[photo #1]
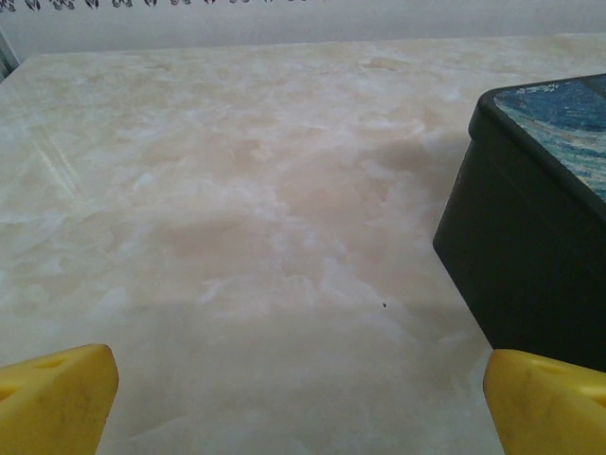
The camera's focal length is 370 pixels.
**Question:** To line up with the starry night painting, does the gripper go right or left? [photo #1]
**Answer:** right

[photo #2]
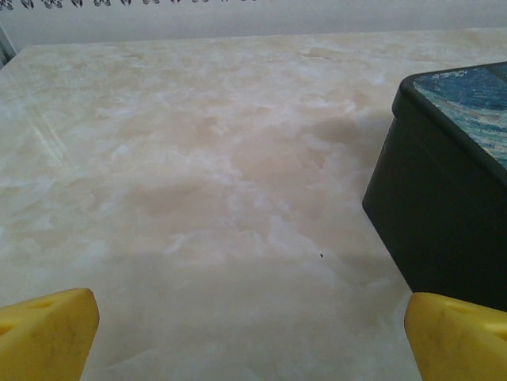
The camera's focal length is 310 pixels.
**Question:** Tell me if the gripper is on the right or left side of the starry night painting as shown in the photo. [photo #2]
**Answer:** left

